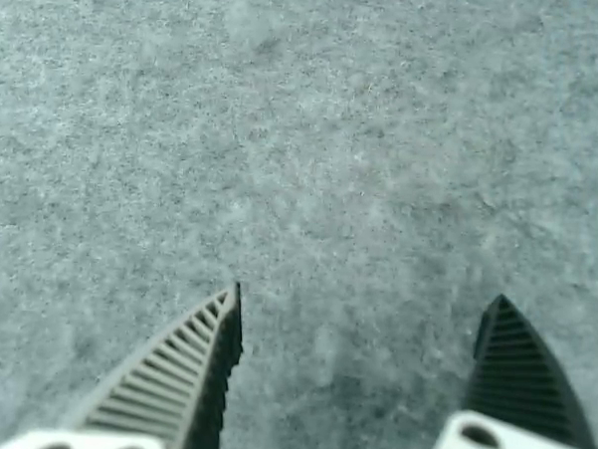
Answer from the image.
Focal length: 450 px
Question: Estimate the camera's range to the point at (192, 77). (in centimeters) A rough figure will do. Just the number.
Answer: 18

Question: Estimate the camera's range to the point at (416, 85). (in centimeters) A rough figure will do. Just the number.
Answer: 19

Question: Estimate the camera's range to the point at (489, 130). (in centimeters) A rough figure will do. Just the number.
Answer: 18

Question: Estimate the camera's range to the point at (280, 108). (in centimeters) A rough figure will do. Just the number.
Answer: 18

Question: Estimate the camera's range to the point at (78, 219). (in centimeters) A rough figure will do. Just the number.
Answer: 16

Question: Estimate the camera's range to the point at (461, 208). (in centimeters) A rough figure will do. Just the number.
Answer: 17

